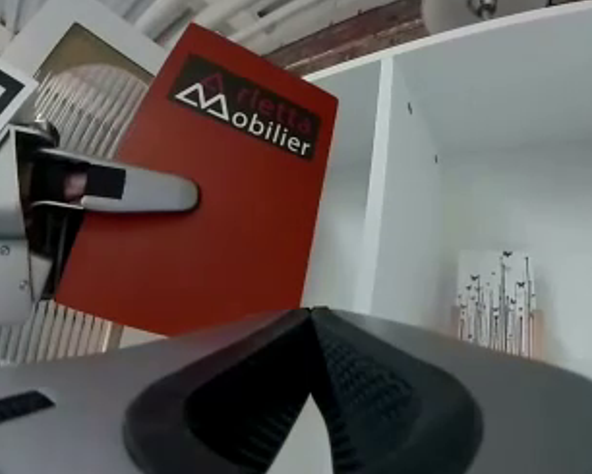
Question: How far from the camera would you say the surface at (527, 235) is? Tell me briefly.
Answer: 33.5 centimetres or so.

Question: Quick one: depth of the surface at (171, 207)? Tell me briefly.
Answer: Roughly 19.0 centimetres.

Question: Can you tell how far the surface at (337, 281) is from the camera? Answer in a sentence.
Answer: That's 51.1 centimetres.

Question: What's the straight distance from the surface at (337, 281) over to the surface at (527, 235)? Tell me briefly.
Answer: Looks like 30.3 centimetres.

